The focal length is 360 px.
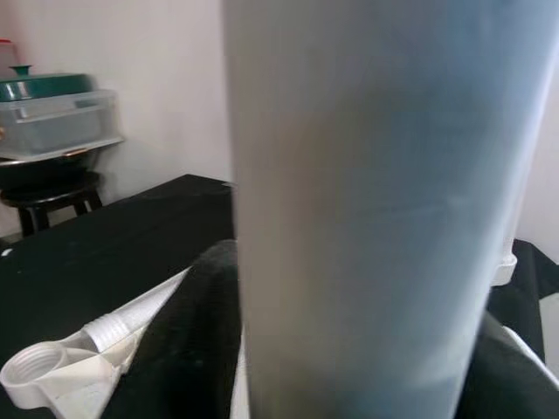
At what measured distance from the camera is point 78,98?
90.5 cm

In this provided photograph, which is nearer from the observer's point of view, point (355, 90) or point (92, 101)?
point (355, 90)

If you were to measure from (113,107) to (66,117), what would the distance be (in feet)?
0.38

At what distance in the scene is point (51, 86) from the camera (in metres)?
0.86

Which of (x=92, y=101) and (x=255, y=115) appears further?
(x=92, y=101)

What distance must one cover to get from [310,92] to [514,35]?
2.8 centimetres

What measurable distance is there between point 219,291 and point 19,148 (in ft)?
3.32

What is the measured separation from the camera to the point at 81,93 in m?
0.91

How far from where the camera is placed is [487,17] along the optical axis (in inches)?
1.73

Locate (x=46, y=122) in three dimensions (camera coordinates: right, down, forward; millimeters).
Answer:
(-581, -210, 878)

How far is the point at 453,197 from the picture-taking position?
5.2 cm

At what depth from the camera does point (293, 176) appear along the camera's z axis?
0.05 m

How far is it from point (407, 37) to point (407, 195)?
0.02 meters

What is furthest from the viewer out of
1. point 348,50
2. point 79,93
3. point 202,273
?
point 79,93

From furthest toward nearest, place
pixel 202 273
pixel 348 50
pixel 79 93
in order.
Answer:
pixel 79 93 → pixel 202 273 → pixel 348 50

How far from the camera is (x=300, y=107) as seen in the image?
0.158 ft

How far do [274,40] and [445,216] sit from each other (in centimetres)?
3.5

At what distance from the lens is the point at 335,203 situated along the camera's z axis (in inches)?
1.98

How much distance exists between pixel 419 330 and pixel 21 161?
102.6cm

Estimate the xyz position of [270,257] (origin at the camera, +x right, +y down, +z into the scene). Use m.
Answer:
(-0.002, 0.008, 0.059)

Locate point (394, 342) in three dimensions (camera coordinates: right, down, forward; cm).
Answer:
(1.9, 2.2, 5.9)

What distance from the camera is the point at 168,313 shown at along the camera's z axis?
0.222 ft

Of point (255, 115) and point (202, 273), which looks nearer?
point (255, 115)
